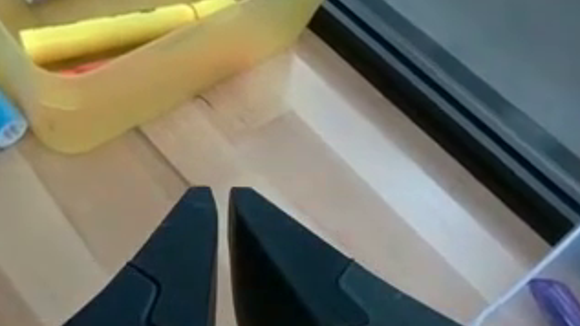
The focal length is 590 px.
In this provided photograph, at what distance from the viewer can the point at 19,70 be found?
8.72 inches

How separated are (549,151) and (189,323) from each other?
167.3 centimetres

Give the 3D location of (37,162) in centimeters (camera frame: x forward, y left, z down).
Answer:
(25.6, 11.4, 0.0)

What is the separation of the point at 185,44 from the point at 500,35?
1.73m

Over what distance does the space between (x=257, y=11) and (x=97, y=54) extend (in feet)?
0.28

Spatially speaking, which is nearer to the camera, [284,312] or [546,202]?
[284,312]

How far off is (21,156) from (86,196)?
3.6 cm

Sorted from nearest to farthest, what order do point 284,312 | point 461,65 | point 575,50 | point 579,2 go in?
1. point 284,312
2. point 461,65
3. point 575,50
4. point 579,2

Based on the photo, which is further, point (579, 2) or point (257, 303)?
point (579, 2)

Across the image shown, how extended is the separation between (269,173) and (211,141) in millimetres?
32

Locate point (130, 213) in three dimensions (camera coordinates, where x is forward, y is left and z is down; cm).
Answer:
(25.8, 7.0, 2.2)

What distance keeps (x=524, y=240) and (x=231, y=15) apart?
0.18 m

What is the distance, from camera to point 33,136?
0.26m

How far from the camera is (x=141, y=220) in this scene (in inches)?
10.12

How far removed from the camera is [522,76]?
1751mm

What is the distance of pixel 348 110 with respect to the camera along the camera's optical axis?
33.0 centimetres

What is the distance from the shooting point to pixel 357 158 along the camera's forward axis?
0.31 meters

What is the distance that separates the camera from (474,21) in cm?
183.4

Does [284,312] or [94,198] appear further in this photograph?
[94,198]

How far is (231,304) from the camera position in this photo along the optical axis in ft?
0.82

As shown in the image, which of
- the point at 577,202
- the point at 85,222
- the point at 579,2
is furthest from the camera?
the point at 579,2

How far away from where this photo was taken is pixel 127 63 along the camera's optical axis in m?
0.23

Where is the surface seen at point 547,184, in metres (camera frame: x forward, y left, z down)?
(0.320, -0.123, 0.009)
